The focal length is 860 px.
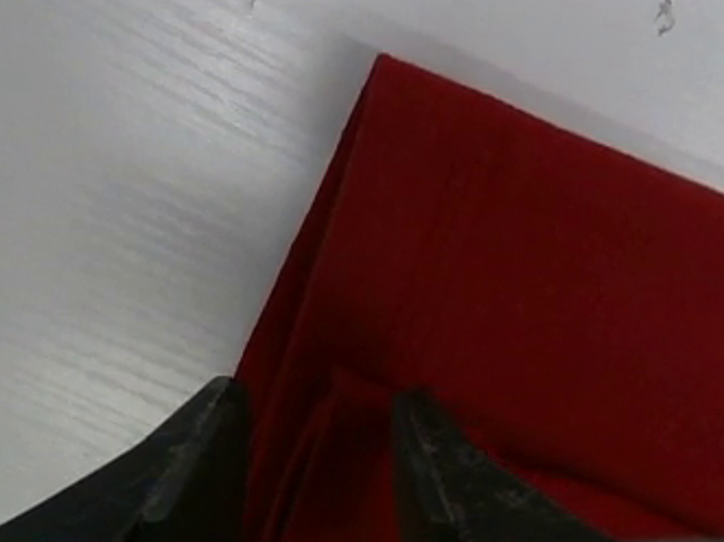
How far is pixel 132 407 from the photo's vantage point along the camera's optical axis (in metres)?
0.172

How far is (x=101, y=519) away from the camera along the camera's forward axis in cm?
8.4

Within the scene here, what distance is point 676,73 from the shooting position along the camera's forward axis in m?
0.159

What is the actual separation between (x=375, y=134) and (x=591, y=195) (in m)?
0.041

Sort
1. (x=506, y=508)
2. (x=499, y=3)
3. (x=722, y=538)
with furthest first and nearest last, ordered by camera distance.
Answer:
(x=722, y=538)
(x=499, y=3)
(x=506, y=508)

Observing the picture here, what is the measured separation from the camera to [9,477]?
176 mm

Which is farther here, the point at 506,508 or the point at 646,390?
the point at 646,390

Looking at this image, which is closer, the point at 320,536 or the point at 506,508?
the point at 506,508

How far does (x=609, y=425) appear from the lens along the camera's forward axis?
0.551 ft

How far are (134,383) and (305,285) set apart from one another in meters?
0.041

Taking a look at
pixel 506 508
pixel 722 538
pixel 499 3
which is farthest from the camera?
pixel 722 538

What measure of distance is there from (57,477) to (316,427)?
57 mm

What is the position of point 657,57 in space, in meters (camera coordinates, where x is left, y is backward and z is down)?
(-0.054, -0.159, -0.039)

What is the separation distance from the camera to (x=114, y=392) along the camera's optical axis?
0.563 feet

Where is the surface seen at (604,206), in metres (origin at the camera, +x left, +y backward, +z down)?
(-0.045, -0.159, -0.012)

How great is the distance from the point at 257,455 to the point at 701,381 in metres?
0.088

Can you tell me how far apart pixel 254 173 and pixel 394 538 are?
3.06 inches

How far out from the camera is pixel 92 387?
6.76 inches

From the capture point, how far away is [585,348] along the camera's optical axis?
16.5cm

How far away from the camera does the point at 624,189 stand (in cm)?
15.9

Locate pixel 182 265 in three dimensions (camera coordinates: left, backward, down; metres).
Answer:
(0.035, -0.167, -0.001)

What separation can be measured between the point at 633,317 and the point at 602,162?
0.030 m

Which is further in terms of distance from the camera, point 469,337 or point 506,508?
point 469,337
